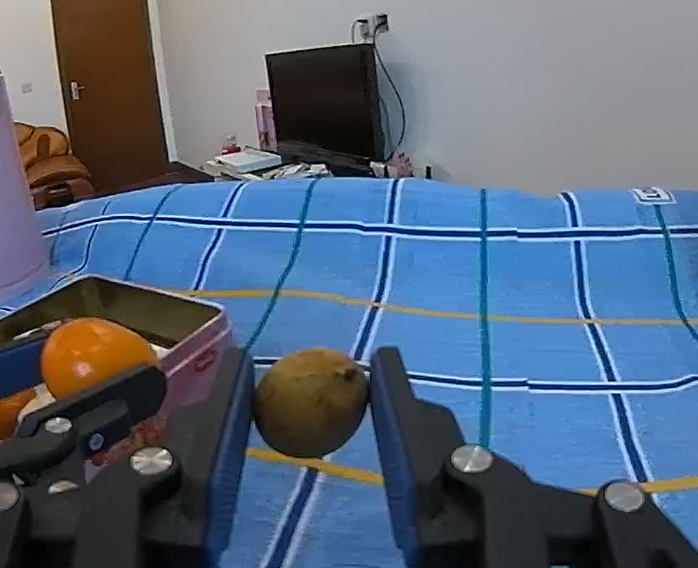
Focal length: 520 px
<question>Estimate how far from the lens the surface at [202, 59] is. Use metres.</question>
<answer>~3.27 m</answer>
<question>Estimate the true distance between the surface at [445, 172] and the surface at [479, 100]. Use metres.</question>
<answer>~0.32 m</answer>
<question>distance from the surface at [454, 373] to the surface at [202, 59]? Use metres.</question>
<answer>~3.56 m</answer>
<question>Estimate the distance from the camera to the surface at [445, 172]. Use metres.</question>
<answer>~1.79 m</answer>
